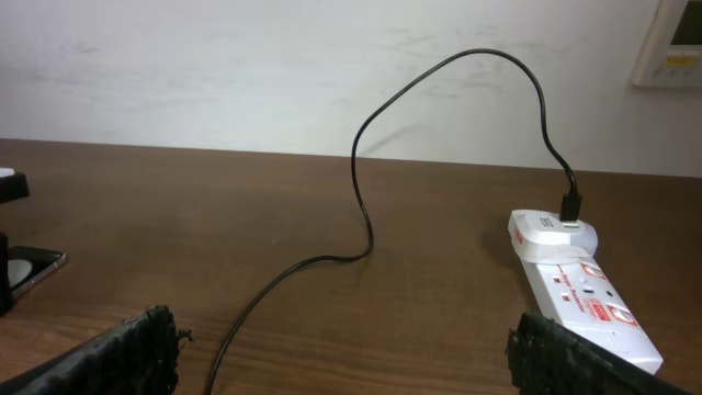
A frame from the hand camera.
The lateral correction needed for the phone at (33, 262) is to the left.
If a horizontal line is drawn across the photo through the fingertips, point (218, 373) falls below it.
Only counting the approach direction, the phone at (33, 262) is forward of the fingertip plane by 236mm.
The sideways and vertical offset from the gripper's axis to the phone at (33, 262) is 334mm left and 148mm down.
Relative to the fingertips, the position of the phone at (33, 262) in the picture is higher.
